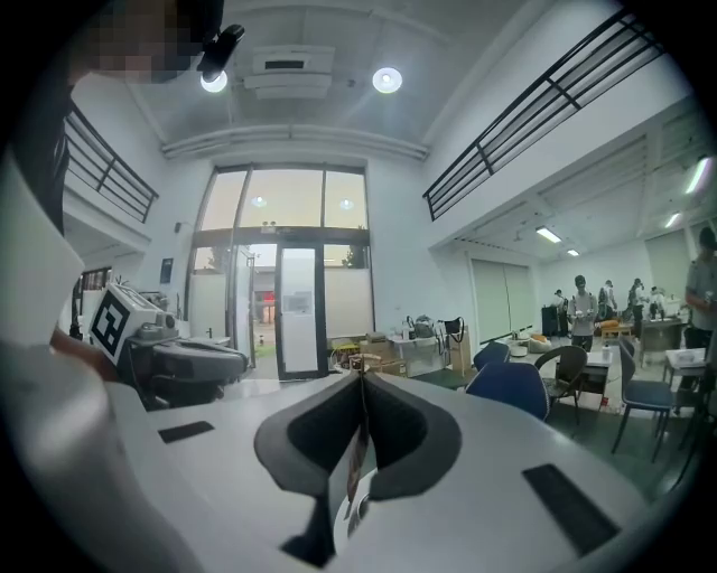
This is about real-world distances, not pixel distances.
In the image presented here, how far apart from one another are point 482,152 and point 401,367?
3888 millimetres

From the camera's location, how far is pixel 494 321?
442.9 cm

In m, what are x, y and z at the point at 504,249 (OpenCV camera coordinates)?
(4.842, -1.331, 4.633)

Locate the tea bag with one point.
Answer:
(354, 476)

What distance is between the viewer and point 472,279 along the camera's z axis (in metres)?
4.00

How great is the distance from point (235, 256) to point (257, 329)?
63.79 inches

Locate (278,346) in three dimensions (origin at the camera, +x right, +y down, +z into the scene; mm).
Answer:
(-1571, 1108, 2967)

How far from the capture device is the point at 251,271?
11.443 feet

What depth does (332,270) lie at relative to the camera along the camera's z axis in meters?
3.46

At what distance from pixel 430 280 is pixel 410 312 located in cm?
90.0

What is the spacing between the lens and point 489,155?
2041 millimetres

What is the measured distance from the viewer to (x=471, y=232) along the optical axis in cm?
353.3

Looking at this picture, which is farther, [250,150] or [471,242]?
[471,242]

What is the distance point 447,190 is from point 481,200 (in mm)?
1129

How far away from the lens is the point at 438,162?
11.394 ft

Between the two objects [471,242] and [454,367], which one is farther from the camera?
[471,242]

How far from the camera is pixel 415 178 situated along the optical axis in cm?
405.6

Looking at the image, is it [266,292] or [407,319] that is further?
[266,292]
